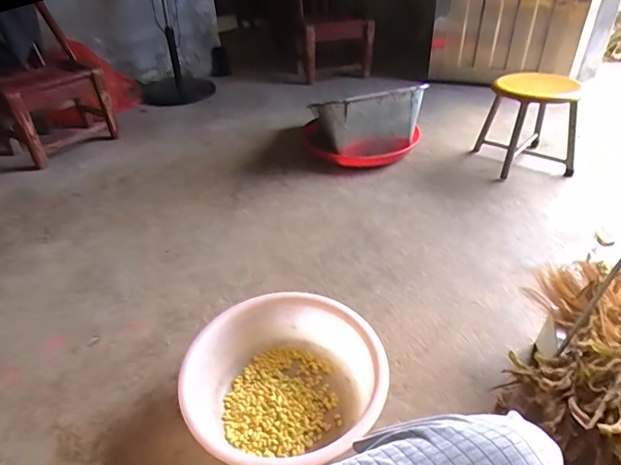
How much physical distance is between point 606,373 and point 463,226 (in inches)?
25.37

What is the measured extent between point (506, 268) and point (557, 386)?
487 mm

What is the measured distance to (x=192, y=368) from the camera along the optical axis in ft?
2.699

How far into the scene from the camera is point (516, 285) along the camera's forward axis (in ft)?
3.691

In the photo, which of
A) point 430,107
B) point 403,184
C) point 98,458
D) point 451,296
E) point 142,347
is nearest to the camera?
point 98,458

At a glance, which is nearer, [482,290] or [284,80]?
[482,290]

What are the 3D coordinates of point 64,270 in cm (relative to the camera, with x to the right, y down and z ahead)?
(-68.8, 10.8, 124.3)

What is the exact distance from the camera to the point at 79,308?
3.657 feet

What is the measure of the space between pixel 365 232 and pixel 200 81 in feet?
4.703

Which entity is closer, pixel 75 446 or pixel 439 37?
pixel 75 446

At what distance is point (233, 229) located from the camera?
52.36 inches

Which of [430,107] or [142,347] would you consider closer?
[142,347]

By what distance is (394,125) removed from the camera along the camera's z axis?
5.040ft

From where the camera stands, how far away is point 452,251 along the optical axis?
1.207 m

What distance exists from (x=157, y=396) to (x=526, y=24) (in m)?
2.134

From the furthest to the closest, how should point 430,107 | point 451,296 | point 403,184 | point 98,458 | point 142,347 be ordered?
point 430,107
point 403,184
point 451,296
point 142,347
point 98,458

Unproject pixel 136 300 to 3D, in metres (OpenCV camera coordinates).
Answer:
(-0.444, 0.174, 1.133)

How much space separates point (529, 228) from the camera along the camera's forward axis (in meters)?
1.257

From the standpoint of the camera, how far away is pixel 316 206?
53.36 inches

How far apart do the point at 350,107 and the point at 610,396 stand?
104.4cm

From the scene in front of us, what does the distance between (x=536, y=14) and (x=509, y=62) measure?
0.218 metres

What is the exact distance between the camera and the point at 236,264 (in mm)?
1207

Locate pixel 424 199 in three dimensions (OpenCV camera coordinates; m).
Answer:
(0.358, -0.104, 1.396)
